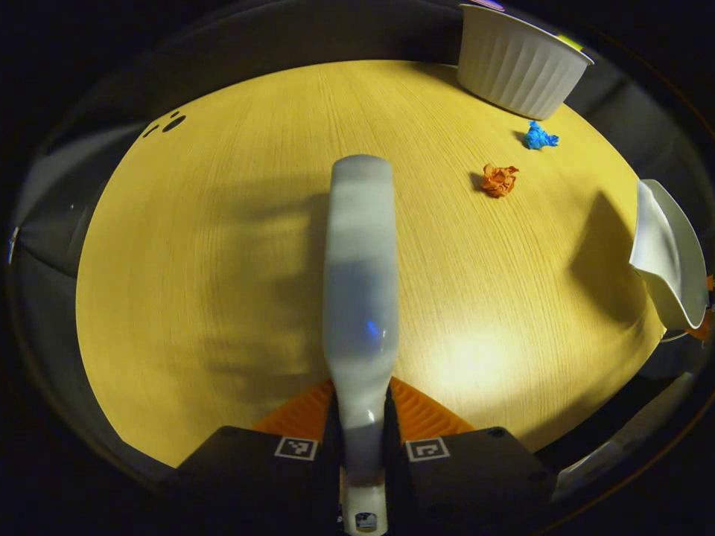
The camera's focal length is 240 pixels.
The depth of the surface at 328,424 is 9 centimetres.
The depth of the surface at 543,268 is 16 centimetres.
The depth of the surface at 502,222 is 17 centimetres.
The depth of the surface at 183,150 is 21 centimetres.
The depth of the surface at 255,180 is 19 centimetres.
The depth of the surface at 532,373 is 13 centimetres.
